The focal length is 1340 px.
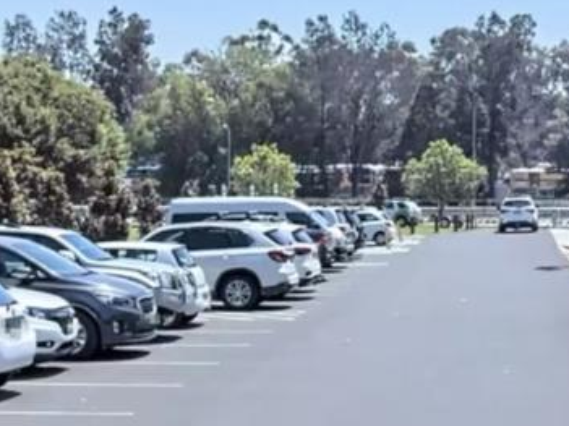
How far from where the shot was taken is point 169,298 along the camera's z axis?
65.2ft

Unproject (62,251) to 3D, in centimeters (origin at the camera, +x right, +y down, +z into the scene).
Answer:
(-316, 56, 1931)

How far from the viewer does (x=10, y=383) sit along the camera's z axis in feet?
48.9

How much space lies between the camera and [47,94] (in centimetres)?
5331

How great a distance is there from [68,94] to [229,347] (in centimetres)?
3672

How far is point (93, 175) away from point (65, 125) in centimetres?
656

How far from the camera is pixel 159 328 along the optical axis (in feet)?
66.6

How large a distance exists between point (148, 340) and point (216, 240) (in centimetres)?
687

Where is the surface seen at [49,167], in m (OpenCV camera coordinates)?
(-7.82, -1.51, 45.13)

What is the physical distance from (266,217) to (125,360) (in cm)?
1477

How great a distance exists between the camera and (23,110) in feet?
160

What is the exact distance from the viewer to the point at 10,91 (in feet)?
165

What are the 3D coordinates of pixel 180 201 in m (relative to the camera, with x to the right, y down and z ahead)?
(-2.41, -0.26, 31.39)

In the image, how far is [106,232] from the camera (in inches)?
1803

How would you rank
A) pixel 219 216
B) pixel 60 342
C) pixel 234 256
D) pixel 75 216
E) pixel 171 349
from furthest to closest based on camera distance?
pixel 75 216 > pixel 219 216 > pixel 234 256 > pixel 171 349 > pixel 60 342

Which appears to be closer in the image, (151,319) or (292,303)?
(151,319)

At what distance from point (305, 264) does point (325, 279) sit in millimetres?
6245

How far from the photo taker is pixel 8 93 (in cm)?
4994

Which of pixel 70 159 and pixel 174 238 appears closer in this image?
pixel 174 238

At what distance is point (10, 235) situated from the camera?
61.9 ft

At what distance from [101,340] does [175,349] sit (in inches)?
67.8

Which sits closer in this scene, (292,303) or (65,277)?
(65,277)

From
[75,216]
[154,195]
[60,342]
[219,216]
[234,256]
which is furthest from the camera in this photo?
[154,195]
